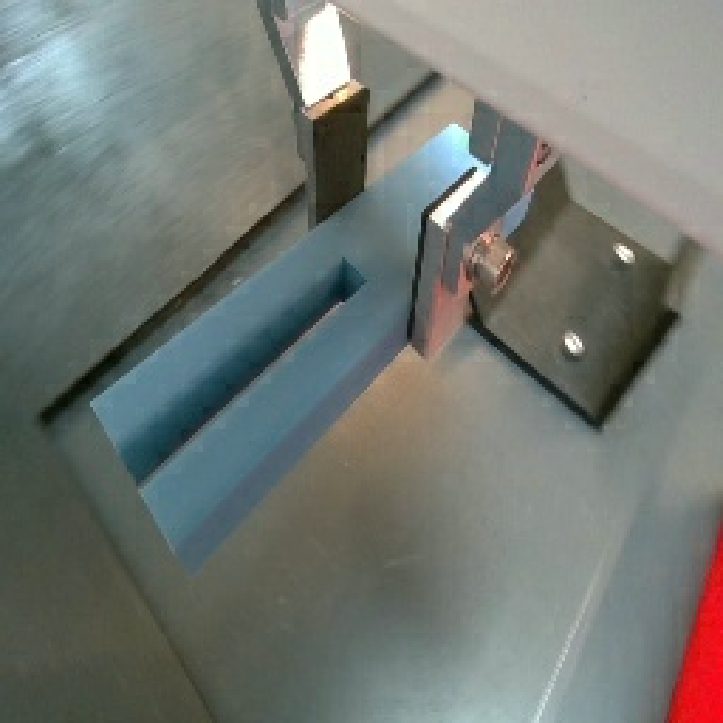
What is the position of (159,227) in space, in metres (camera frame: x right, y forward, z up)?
(-0.116, 0.263, 0.061)

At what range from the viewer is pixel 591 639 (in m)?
0.197

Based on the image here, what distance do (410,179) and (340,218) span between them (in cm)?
3.1

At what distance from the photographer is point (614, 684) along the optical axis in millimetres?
189

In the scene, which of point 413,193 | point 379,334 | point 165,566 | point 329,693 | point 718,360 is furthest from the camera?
point 718,360

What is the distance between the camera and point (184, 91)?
0.272 m

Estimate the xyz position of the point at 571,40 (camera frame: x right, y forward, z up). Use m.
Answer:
(0.027, 0.053, 0.030)

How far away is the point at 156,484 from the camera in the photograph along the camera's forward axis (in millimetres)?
99

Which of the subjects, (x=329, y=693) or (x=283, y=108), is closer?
(x=329, y=693)

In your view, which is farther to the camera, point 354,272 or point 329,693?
point 329,693

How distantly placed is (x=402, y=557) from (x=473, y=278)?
132mm

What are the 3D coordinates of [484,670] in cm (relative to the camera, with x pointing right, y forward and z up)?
(5.7, 19.1, -10.0)

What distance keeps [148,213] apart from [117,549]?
14.3 cm

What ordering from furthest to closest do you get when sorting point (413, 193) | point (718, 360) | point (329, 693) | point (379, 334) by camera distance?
point (718, 360) > point (329, 693) > point (413, 193) > point (379, 334)

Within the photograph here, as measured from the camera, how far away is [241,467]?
0.102 m

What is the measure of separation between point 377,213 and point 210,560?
0.146 m

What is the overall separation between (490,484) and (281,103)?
0.765ft

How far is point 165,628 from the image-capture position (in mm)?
196

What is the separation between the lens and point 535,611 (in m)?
0.202

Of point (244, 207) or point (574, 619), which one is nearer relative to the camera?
point (574, 619)

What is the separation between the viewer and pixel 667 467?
235 millimetres

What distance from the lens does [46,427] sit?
236mm

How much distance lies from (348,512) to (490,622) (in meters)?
0.075
